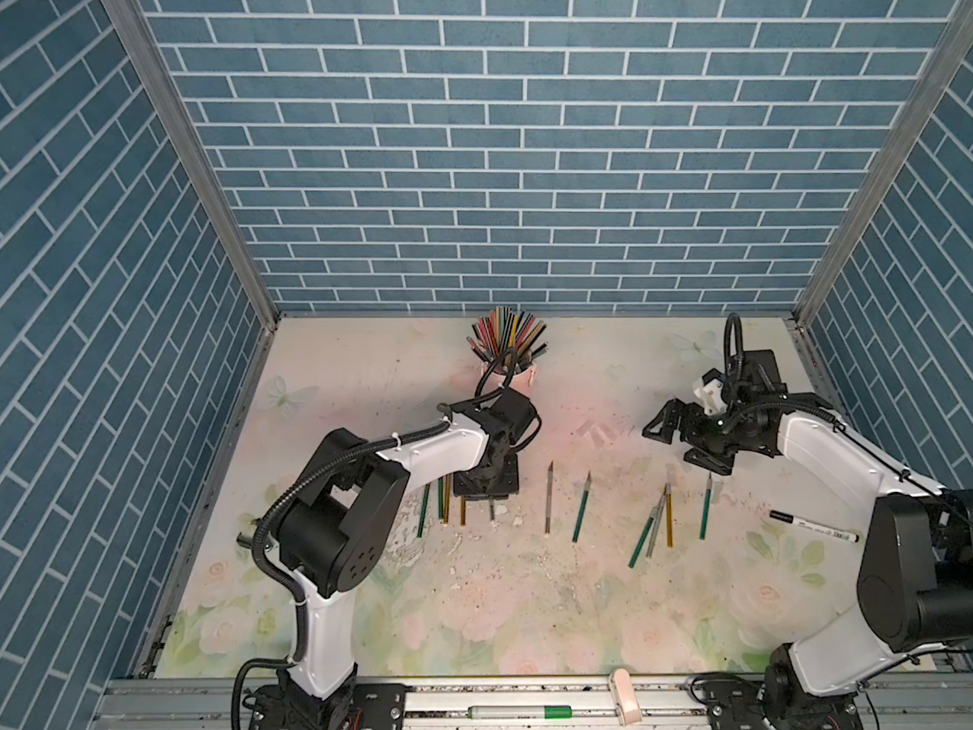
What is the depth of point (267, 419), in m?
1.068
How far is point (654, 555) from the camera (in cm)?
89.8
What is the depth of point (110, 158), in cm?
78.9
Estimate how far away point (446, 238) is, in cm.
111.6
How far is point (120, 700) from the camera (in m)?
0.777
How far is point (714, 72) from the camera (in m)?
0.877
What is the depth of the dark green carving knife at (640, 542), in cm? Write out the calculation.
Edges: (630, 567), (651, 516)
Actual span ≈ 9.1 cm
Span in the image = √((651 - 630)² + (567 - 516)²) = 55 px
Focal length ≈ 560 px
Depth = focal length × actual span / span in the image = 560 × 9.1 / 55 = 92.7 cm
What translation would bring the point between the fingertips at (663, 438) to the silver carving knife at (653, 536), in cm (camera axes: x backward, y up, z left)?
0.5, -15.9, 1.9
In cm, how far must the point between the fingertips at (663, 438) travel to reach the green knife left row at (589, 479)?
15.2
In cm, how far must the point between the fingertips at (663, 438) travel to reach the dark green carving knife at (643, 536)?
16.2
